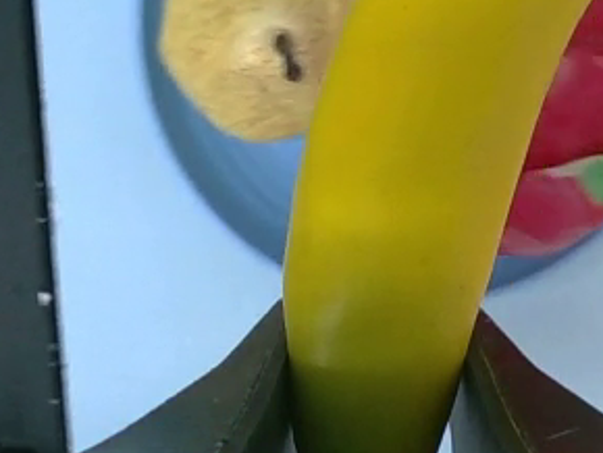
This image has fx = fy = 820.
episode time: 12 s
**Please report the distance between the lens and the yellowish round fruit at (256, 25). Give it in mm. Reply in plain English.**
Around 223 mm.

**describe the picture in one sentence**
A yellow banana is up close between dark gripper fingers, above a blue dish holding a yellowish round fruit and something red with a green spot, on a pale surface.

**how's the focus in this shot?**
Soft, background blurry

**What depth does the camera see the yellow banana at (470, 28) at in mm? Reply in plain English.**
94 mm or so.

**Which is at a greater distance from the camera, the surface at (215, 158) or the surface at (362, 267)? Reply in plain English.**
The surface at (215, 158) lies farther out.

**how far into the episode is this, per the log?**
12 s in

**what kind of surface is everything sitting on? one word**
Tabletop

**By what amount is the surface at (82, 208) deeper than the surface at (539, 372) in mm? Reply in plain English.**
Estimated 227 mm.

